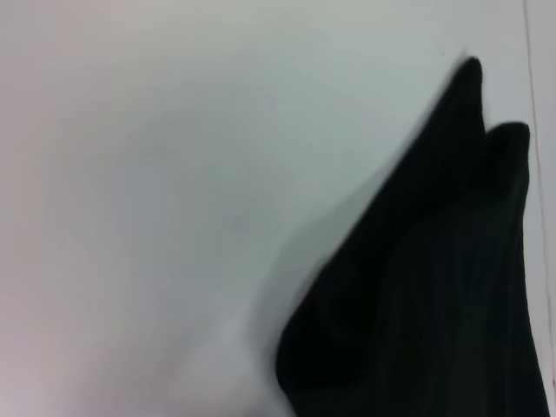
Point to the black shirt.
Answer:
[426, 287]

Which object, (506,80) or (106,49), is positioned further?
(506,80)

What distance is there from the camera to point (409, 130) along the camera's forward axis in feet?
0.838

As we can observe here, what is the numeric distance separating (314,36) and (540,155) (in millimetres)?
292

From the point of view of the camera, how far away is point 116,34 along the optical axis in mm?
145

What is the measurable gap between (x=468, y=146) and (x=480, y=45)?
0.057m

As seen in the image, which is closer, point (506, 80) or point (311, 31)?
point (311, 31)

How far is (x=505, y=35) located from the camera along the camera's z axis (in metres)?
0.324

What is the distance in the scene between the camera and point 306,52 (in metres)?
0.190

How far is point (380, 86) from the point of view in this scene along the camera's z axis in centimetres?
22.8

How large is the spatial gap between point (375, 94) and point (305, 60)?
1.93 inches

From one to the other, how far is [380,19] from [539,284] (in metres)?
0.341

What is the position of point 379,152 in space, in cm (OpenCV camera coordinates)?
(4.8, -2.6, 23.8)

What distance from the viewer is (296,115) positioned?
194 mm

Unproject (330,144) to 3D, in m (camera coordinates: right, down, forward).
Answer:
(0.023, -0.026, 0.210)

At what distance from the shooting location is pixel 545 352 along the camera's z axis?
20.34 inches

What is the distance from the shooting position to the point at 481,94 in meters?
0.308

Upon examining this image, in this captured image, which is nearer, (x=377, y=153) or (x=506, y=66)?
(x=377, y=153)
